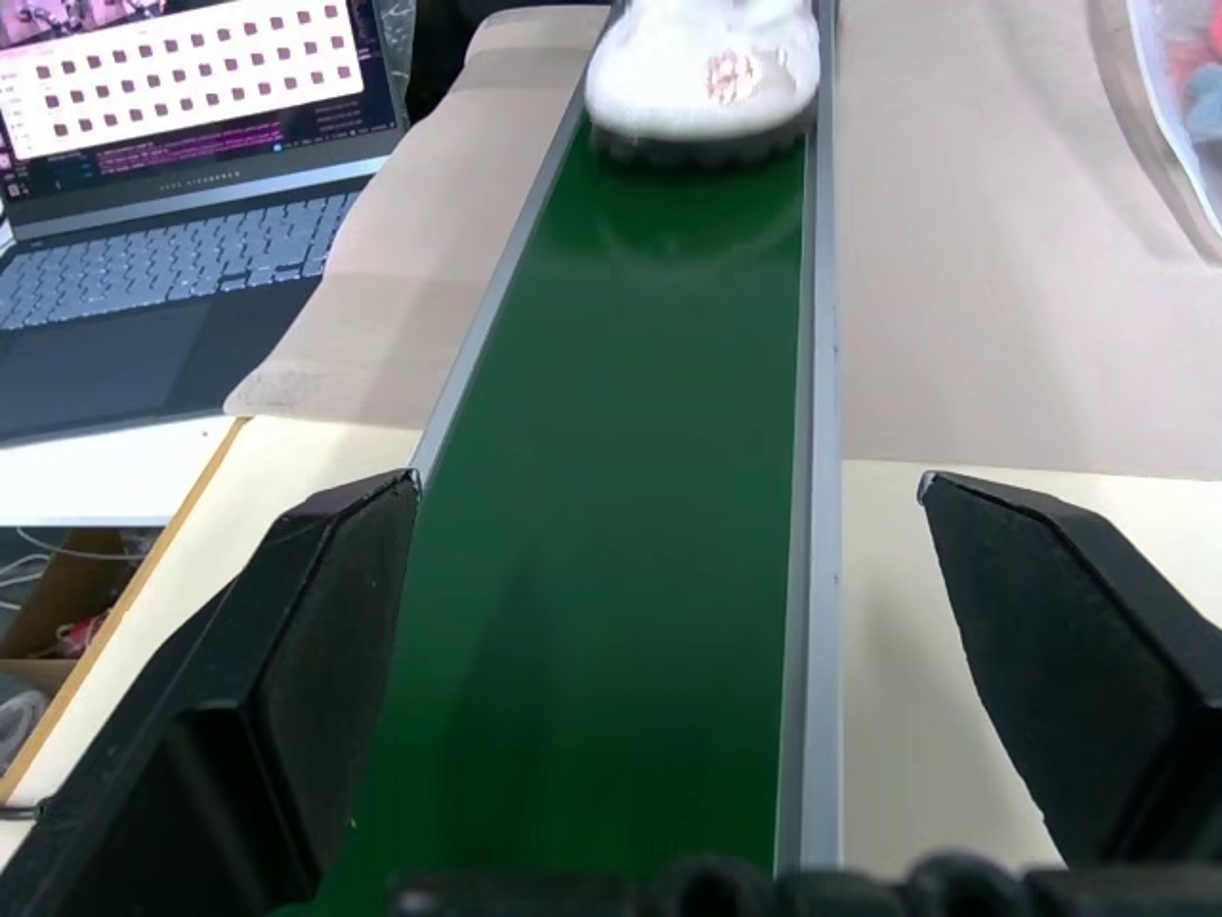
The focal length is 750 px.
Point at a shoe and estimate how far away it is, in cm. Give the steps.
Pixel: (694, 81)
Edges: (587, 82), (818, 82)
Size in pixels = 818 - 587 = 231 px
Physical size: about 7.2 cm
Distance = focal length * physical size / size in pixels = 750 * 7.2 / 231 = 23.4 cm
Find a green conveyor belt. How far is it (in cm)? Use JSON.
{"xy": [583, 715], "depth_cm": 12.3}
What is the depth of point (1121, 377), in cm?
24.2
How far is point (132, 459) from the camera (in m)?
0.407
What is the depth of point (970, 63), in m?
0.397
